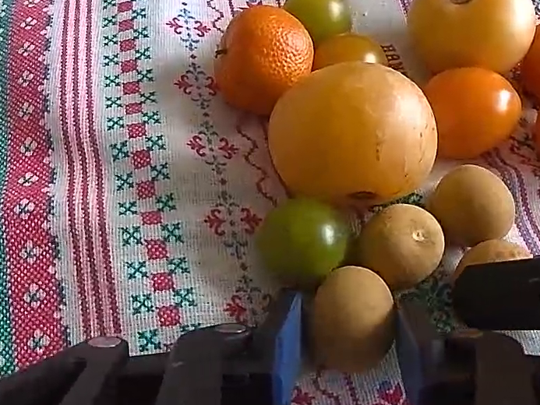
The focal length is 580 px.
<question>Would taping a card over the left half of the image leave the big yellow fruit at <354, 135> mostly uncovered?</question>
<answer>yes</answer>
<question>If the hand sits mid-frame, which side of it, right or left, has more room to spare because of the big yellow fruit at <354, 135>?</question>
<answer>left</answer>
